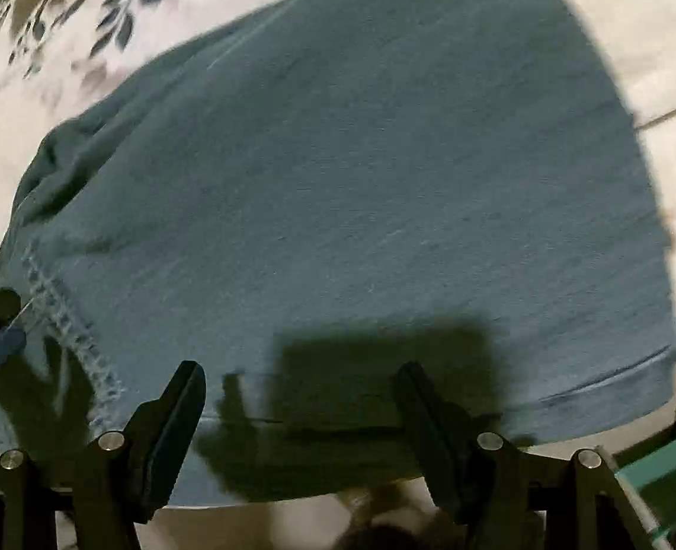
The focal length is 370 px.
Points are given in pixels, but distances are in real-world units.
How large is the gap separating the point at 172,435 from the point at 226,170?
0.295 feet

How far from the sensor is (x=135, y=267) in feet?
0.470

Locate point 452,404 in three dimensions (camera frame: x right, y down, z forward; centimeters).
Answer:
(3.0, 3.4, 9.0)

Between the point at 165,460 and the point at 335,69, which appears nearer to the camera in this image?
the point at 165,460

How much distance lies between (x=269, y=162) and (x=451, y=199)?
2.41 inches

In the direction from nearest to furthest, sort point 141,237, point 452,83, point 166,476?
point 166,476
point 452,83
point 141,237

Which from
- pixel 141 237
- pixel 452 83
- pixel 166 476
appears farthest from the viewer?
pixel 141 237

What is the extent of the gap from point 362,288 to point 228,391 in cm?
6.7

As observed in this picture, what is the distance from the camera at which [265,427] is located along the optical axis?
0.133 metres

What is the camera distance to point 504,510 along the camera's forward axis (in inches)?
2.13

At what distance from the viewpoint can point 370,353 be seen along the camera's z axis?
4.75 inches

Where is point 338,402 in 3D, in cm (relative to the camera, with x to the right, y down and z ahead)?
(0.1, 4.4, 12.4)

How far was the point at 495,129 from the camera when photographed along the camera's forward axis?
0.101 m

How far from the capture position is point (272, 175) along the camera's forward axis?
0.122 meters

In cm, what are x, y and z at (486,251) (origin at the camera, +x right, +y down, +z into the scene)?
(4.5, -0.7, 10.7)

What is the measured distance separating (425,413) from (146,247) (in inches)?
4.87

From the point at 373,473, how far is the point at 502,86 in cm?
14.0

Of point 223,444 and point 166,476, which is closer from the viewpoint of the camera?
point 166,476

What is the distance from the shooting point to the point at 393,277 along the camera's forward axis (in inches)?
4.58

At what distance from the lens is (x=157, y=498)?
6.3 centimetres

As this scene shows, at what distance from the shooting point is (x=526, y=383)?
0.106 m

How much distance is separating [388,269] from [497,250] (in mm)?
35

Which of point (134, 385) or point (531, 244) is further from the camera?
point (134, 385)
